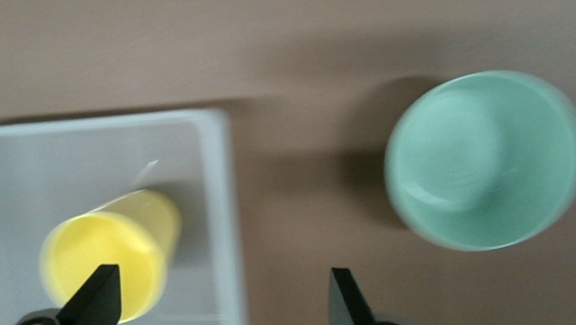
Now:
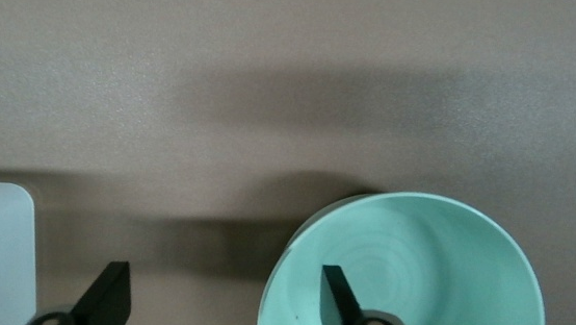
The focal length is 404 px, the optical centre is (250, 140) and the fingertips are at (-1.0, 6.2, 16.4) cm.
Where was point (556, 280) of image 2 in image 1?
out of view
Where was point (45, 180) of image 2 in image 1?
[229, 104]
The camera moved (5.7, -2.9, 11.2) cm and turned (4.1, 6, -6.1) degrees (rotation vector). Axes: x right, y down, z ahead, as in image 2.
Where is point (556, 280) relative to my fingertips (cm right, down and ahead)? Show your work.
Same point in image 1: out of view, so can't triangulate
Estimated depth: about 21.6 cm
Right of the camera = (x - centre x) * depth / focal length = (556 - 250) * 21.6 / 404 = 16.4 cm
Down from the camera = (y - centre y) * depth / focal length = (280 - 140) * 21.6 / 404 = 7.5 cm
From the fingertips = (right, down, depth) - fingertips = (16.4, 7.5, 21.6) - (-1.0, 6.2, 16.4) = (17.4, 1.3, 5.2) cm
Between the fingers? no
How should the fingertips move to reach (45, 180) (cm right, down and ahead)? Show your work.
Same point in image 1: (229, 104)
Lens distortion: small
Corrected for the turn = (229, 104) rotated by (-4.1, -6, 6.1) degrees = (189, 128)
Parallax in x = 189 - 45 = 144 px
Pixels from centre = 189 - 250 = -61 px
Depth = (focal length * move right - pixels from centre * move ahead) / parallax = (404 * 5.7 - (-61) * 11.2) / 144 = (2302.8 - (-683.2)) / 144 = 2986 / 144 = 20.7 cm
Right of the camera = (x - centre x) * depth / focal length = (45 - 250) * 20.7 / 404 = -10.5 cm
Down from the camera = (y - centre y) * depth / focal length = (180 - 140) * 20.7 / 404 = 2.0 cm
From the fingertips = (right, down, depth) - fingertips = (-10.5, 2.0, 20.7) - (-1.0, 6.2, 16.4) = (-9.5, -4.2, 4.3) cm
Between the fingers? no
